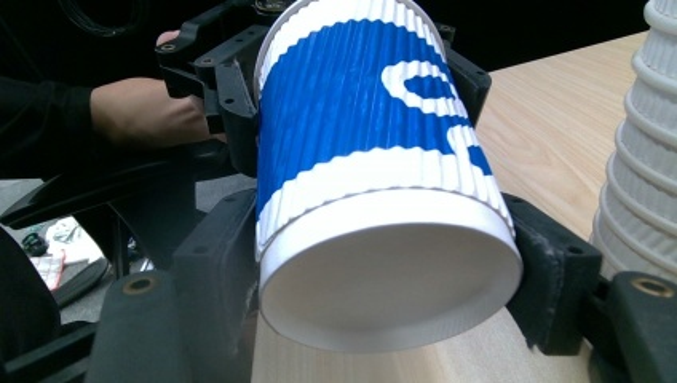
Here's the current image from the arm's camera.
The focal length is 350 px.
**What's the z-distance of the blue-and-white ribbed paper cup at [376, 160] from the camera?
[A] 3.7 cm [B] 5.9 cm [C] 2.3 cm**
[B]

**Tell me if the surface at [514, 141] is nearer to the camera than 20 cm.
[A] No [B] Yes**
[A]

**Find which of the surface at [459, 63] and the surface at [297, 157] lies farther from the camera.
[A] the surface at [459, 63] [B] the surface at [297, 157]**
[A]

**Which of the two, the surface at [37, 324] or the surface at [419, 40], is further from the camera?
[A] the surface at [419, 40] [B] the surface at [37, 324]**
[B]

**Camera-to-surface at [251, 136] range?
[A] 4.0 cm [B] 16.0 cm [C] 10.1 cm [D] 6.4 cm**
[C]

**Along the viewing direction, how far away is the surface at [390, 363]?
[A] 13.0 cm [B] 18.9 cm**
[B]

